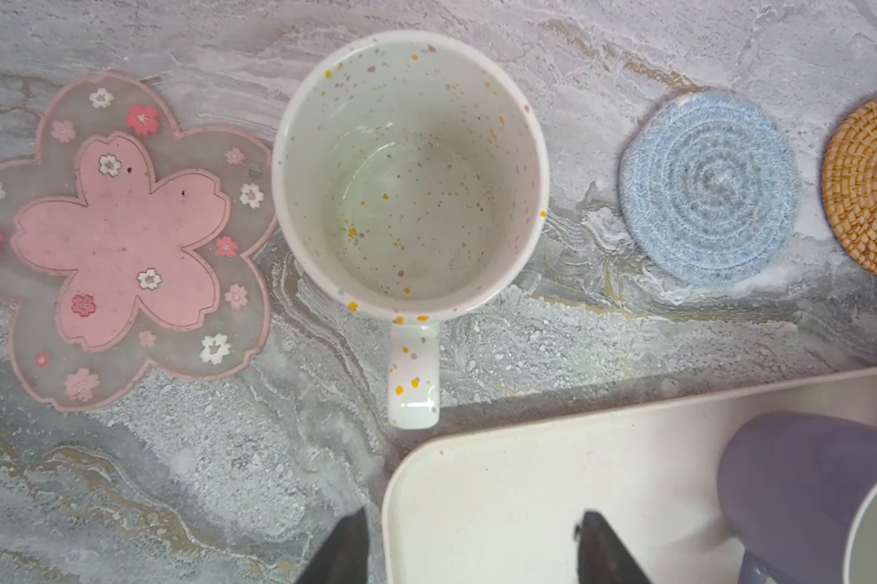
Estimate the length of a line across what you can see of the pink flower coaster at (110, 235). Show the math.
Physical size ≈ 13.8 cm
Opposite edges: (79, 80), (149, 365)
Apparent size = √((149 − 79)² + (365 − 80)²) = 293 px
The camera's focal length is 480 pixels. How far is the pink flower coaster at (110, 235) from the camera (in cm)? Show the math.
Distance from the camera = focal length × physical size / apparent size = 480 × 13.8 / 293 = 22.6 cm
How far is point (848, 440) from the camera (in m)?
0.211
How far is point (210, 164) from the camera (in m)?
0.244
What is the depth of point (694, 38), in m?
0.281
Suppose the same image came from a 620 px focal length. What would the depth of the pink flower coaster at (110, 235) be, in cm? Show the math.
Distance from the camera = focal length × physical size / apparent size = 620 × 13.8 / 293 = 29.2 cm
